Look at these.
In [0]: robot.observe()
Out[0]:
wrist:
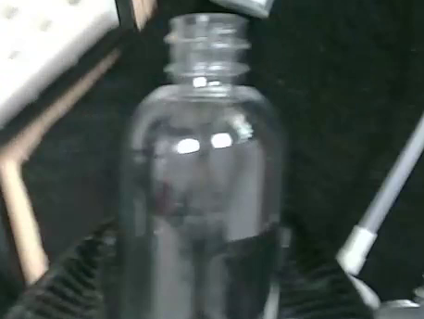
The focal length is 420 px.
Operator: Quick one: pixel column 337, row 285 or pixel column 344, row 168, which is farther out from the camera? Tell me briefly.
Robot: That would be pixel column 344, row 168.
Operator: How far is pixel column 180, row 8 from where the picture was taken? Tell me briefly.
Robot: Approximately 12 cm.
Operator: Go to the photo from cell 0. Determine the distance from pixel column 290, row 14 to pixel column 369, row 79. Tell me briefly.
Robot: I'd say 3 cm.
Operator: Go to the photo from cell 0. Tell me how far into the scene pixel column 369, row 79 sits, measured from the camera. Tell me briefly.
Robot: I'd estimate 12 cm.
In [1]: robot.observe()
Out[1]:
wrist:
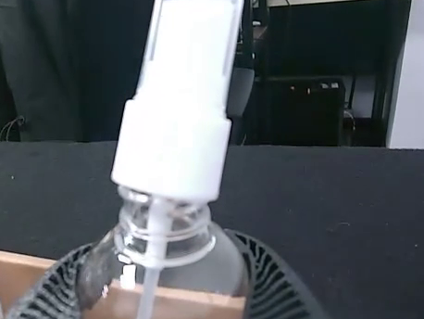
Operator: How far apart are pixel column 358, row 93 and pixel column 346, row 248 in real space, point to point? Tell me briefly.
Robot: It comes to 153 cm.
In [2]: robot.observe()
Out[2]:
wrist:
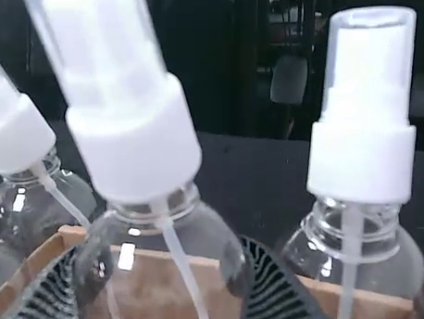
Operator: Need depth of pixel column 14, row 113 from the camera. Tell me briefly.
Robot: 13 cm from the camera.
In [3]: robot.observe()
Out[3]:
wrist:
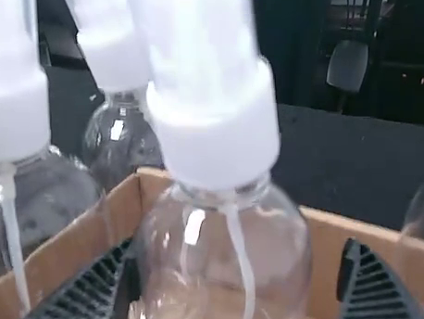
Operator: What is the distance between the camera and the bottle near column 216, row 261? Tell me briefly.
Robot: The bottle near column 216, row 261 sits about 9 cm away.
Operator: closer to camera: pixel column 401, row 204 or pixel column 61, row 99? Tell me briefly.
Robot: Pixel column 401, row 204, I think.
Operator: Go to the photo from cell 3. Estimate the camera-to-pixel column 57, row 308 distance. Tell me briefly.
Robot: 9 cm or so.
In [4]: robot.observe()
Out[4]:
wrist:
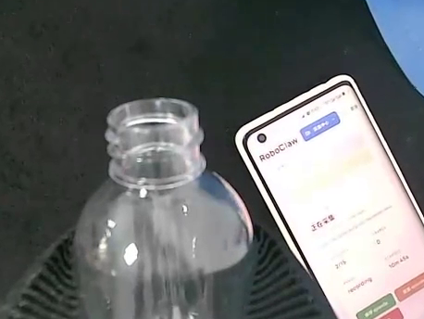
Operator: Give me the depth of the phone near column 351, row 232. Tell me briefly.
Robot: Somewhere near 24 cm.
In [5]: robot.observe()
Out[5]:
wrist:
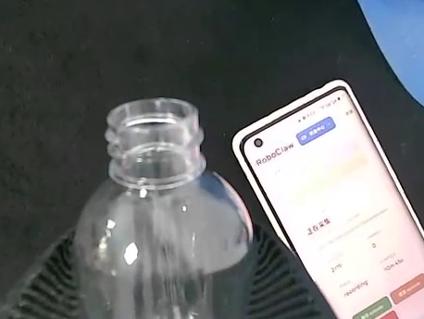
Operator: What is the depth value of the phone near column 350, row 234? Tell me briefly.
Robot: Close to 25 cm.
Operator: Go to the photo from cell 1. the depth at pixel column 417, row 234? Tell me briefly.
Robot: Estimated at 23 cm.
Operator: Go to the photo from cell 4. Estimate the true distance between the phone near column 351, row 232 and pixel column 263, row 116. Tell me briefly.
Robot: Close to 8 cm.
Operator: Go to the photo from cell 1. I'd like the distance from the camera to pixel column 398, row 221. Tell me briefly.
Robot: I'd estimate 24 cm.
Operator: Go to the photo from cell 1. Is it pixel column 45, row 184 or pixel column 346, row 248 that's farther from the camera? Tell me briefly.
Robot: Probably pixel column 45, row 184.
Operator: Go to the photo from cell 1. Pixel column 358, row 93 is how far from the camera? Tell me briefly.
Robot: 164 cm from the camera.
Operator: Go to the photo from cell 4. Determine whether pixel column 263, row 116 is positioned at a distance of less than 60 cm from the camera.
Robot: Yes.
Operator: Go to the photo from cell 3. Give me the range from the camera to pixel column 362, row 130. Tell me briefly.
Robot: Roughly 30 cm.
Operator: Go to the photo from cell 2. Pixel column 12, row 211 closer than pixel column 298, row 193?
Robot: Yes.
